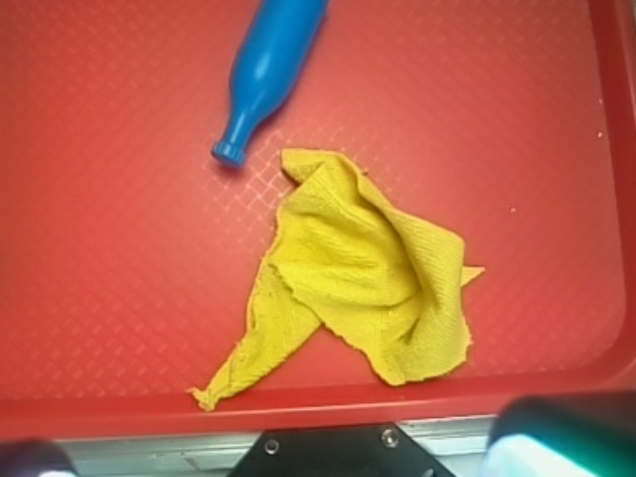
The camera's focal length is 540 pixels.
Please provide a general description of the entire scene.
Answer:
A yellow cloth lies crumpled on a red tray, with a blue bottle-shaped object near the top edge of the view. Dark parts of what appears to be a gripper are visible along the bottom edge.
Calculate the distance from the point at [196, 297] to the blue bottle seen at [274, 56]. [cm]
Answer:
About 13.2 cm.
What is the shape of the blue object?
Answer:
It is elongated, with a rounded body that tapers to a narrow neck.
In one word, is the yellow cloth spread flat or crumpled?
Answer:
Crumpled
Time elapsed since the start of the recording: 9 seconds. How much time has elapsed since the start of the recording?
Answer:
The elapsed time is 9 seconds.
